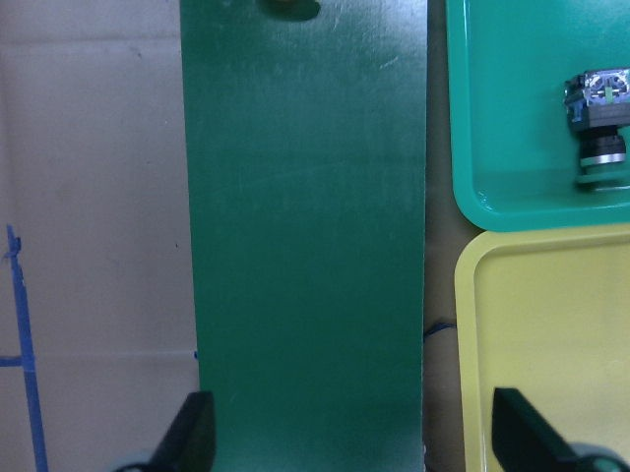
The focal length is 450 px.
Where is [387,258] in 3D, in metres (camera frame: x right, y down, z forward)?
(0.042, 0.016, 0.291)

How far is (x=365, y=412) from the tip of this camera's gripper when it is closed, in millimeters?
158

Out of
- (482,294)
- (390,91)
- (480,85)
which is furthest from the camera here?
(482,294)

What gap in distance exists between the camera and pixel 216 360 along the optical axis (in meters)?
0.299

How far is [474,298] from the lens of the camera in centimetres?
36.4

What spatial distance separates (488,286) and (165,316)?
0.261 metres

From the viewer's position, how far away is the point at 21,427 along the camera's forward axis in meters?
0.382

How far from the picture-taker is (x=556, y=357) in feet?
1.222

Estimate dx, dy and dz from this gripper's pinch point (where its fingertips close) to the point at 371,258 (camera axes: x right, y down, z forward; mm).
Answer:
(22, -44, 131)

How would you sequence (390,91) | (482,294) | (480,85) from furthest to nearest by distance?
(482,294), (480,85), (390,91)

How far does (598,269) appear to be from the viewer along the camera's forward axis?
0.362 meters

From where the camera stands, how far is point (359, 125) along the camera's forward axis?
0.915 feet

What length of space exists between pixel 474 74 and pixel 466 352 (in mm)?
210

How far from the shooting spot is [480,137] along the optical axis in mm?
347

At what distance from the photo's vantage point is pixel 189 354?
1.223 feet

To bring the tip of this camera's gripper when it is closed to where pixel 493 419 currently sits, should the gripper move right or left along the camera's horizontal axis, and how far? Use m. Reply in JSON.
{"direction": "right", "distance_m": 0.045}

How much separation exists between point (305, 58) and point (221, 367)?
203 millimetres

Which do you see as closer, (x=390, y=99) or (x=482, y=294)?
(x=390, y=99)

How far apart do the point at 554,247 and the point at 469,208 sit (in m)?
0.087

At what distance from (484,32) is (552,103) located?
74 mm

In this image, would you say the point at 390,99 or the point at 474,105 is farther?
the point at 474,105

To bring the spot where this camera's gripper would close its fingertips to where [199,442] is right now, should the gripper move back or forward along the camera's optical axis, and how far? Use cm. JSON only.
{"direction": "back", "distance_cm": 3.2}

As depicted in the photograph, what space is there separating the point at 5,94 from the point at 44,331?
189 millimetres

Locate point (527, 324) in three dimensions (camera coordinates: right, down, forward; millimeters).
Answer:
(167, 74, 368)

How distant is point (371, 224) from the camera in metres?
0.288

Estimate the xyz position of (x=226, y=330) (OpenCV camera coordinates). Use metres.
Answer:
(-0.061, 0.064, 0.297)
